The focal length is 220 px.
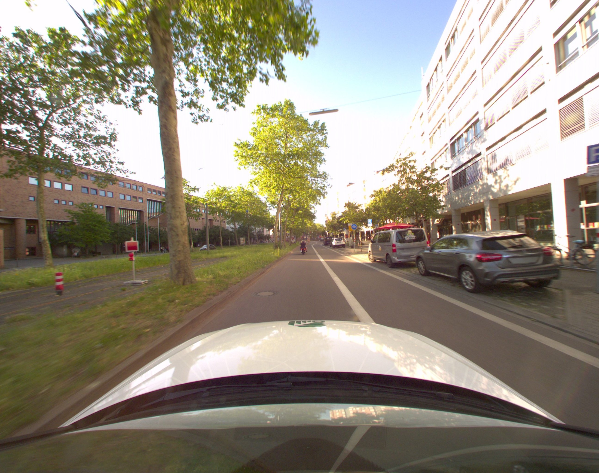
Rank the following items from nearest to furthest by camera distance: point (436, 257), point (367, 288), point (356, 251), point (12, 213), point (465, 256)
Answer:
1. point (465, 256)
2. point (367, 288)
3. point (436, 257)
4. point (356, 251)
5. point (12, 213)

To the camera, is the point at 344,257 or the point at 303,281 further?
the point at 344,257

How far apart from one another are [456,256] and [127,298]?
8.94 metres

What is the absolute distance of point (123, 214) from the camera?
64.9 metres

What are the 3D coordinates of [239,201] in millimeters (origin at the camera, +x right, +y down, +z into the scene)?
(-14320, -7489, 50283)

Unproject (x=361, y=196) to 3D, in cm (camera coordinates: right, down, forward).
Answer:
(2045, -1339, 7933)

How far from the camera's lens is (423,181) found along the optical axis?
72.3 ft

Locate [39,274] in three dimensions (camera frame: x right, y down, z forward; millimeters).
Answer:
(-13150, 1932, 11150)

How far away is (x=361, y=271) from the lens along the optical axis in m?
10.4

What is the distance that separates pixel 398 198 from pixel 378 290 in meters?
19.5

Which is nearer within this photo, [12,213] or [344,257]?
[344,257]

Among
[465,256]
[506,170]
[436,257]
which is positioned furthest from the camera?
[506,170]

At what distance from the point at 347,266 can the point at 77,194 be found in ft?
220

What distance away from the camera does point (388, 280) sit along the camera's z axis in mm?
7967

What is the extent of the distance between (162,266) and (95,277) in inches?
202

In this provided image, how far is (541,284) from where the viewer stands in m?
5.52

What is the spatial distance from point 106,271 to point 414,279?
55.7 feet

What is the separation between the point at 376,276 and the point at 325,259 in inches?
351

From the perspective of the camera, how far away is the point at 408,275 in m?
9.05

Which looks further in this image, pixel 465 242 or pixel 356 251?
pixel 356 251

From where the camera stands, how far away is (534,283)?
5649 mm

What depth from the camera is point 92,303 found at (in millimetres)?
6688

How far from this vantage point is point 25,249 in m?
42.8
